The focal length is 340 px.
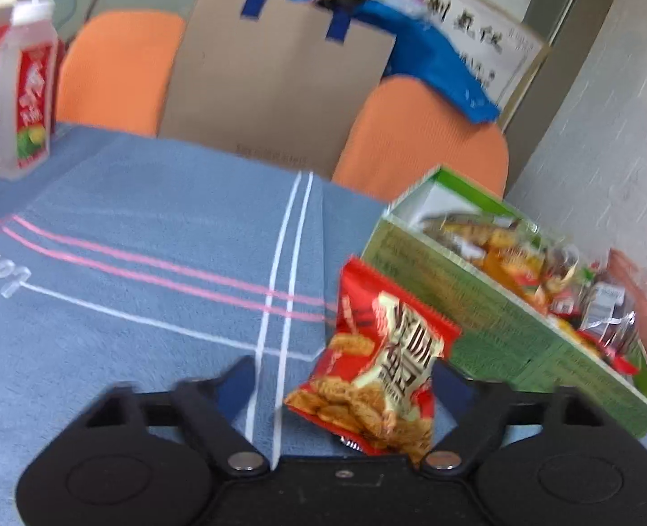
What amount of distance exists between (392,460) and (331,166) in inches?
27.73

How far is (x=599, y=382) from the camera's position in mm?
153

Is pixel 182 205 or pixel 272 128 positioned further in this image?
pixel 272 128

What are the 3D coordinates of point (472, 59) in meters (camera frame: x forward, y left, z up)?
(0.744, -0.403, 0.581)

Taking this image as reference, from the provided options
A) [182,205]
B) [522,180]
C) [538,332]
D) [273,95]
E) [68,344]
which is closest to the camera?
[68,344]

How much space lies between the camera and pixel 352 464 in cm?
5.8

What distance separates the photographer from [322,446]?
0.460ft

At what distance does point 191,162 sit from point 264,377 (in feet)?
0.779

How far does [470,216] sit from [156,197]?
26.5cm

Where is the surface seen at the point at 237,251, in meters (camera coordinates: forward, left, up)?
(0.229, 0.060, 0.009)

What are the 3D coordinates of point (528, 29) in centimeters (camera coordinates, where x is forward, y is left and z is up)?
(64.6, -56.1, 68.3)

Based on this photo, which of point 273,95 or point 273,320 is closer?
point 273,320

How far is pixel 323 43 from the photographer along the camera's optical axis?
0.560 metres

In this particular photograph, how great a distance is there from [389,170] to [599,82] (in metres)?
0.759

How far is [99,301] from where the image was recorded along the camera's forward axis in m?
0.156

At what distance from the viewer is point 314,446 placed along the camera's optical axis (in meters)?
0.139

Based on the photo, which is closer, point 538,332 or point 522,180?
point 538,332

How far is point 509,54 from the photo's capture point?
28.07 inches

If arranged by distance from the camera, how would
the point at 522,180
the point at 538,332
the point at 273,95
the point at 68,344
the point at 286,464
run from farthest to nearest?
the point at 522,180, the point at 273,95, the point at 538,332, the point at 68,344, the point at 286,464

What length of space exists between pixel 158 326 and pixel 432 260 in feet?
0.510

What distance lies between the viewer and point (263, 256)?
23.5 cm

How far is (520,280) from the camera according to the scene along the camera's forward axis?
0.654 ft

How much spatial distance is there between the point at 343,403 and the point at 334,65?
0.643 metres
